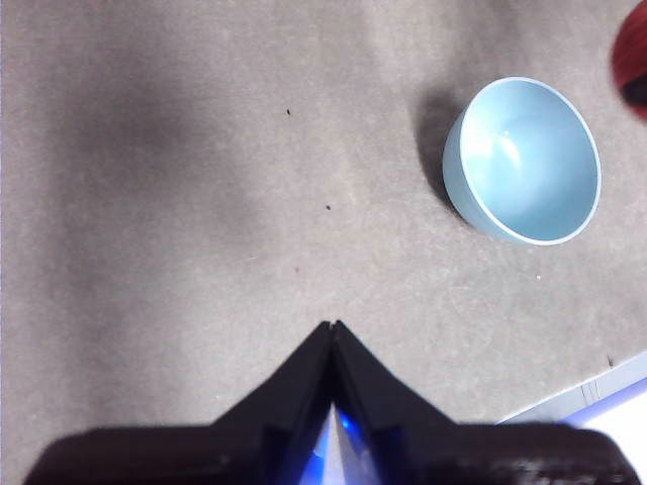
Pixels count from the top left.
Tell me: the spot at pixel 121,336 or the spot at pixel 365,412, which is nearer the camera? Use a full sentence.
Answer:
Between the spot at pixel 121,336 and the spot at pixel 365,412, the one more in the foreground is the spot at pixel 365,412.
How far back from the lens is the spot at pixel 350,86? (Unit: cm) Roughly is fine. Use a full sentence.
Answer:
From the viewpoint of this photo, the spot at pixel 350,86 is 34 cm away.
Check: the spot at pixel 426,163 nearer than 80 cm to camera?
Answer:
yes
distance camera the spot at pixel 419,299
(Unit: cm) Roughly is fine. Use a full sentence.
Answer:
Along the camera's viewing axis, the spot at pixel 419,299 is 33 cm out.
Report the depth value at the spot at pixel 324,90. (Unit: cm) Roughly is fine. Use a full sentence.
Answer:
The depth of the spot at pixel 324,90 is 33 cm.
